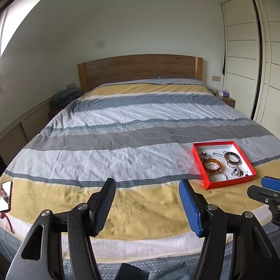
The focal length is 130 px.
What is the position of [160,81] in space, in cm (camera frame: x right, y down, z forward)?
(26.0, -74.8, 156.9)

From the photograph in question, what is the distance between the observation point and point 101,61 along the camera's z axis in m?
1.622

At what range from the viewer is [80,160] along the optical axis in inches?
19.66

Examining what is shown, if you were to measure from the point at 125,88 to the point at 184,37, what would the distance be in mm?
1259

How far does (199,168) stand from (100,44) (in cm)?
201.7

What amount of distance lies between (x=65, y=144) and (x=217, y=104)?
4.175ft

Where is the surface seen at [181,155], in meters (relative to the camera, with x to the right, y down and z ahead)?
(0.163, 0.060, 0.497)

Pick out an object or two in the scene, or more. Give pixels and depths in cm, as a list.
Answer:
- bed (122, 155): 52.2 cm

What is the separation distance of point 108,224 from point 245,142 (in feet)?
2.334

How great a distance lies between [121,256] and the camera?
0.699ft

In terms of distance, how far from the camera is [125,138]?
2.064 feet

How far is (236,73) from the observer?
1.467 meters

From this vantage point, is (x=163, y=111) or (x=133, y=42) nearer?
(x=163, y=111)

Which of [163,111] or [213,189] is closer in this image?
[213,189]

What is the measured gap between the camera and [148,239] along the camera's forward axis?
0.245 metres

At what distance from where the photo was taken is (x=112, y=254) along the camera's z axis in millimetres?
215

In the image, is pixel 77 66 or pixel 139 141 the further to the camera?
pixel 77 66

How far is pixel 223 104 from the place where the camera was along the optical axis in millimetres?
1113
